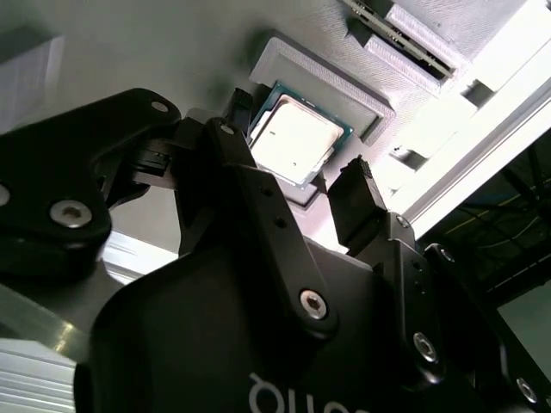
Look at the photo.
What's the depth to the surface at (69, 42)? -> 0.129 meters.
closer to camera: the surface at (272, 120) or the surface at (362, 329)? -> The surface at (362, 329).
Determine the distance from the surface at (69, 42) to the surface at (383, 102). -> 0.124 meters.
